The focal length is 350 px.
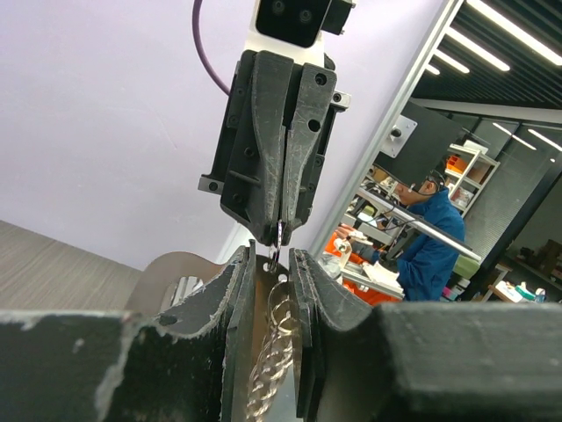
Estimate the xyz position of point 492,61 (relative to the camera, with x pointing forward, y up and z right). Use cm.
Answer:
(379.8, 169.0, 234.5)

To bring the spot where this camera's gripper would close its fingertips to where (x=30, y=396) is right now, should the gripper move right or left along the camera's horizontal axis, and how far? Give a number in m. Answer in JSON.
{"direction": "left", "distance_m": 0.019}

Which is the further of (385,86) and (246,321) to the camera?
(385,86)

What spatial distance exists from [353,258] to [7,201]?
1.238 meters

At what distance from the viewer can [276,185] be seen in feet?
0.539

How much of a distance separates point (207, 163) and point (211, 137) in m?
0.063

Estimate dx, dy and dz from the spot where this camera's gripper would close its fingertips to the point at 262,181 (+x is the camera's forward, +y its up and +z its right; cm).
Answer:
(2.5, 3.4, -0.7)

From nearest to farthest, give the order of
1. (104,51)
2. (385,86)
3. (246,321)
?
(246,321), (104,51), (385,86)

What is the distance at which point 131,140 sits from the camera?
78.0 centimetres

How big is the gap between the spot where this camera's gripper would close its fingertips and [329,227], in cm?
75.0

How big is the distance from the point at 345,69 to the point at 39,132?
0.690m

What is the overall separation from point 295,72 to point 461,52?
4656 mm

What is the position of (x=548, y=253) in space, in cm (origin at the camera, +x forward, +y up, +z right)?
(382.6, -45.7, 299.4)

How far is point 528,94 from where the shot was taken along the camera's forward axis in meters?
4.084

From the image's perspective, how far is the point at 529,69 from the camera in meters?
3.584

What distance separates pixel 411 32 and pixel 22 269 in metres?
0.948

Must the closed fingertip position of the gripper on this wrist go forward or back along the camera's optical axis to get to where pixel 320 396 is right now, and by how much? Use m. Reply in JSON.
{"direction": "back", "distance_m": 0.078}

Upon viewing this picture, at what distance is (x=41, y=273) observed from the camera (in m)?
0.678

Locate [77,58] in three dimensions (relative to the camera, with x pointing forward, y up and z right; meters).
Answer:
(0.707, 0.320, -0.424)

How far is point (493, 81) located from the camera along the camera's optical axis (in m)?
4.191

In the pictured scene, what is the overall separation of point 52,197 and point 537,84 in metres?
4.702

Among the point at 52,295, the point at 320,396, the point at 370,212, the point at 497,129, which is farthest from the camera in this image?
the point at 497,129

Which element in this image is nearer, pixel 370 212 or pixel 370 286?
pixel 370 212

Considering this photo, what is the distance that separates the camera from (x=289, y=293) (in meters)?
0.133

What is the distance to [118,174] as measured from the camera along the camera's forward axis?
2.631 feet

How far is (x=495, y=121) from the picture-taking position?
15.824 ft

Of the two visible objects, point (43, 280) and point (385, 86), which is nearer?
point (43, 280)
